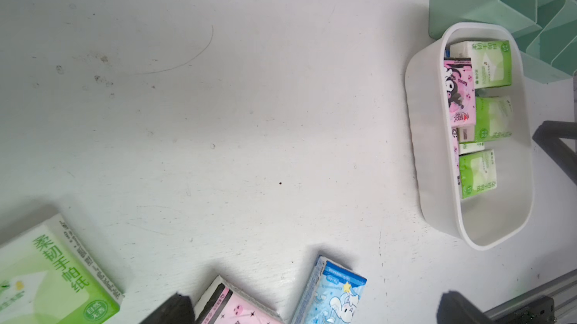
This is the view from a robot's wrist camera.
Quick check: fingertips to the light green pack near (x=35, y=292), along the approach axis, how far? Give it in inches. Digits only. 1.7
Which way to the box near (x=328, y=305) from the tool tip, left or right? right
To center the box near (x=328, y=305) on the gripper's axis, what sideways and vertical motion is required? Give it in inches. right: 0.4, down: 5.6
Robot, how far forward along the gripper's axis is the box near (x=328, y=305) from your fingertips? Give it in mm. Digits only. 101
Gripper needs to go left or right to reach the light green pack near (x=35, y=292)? left
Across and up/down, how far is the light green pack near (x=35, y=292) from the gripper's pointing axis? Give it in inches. left: 6.7, down: 2.0
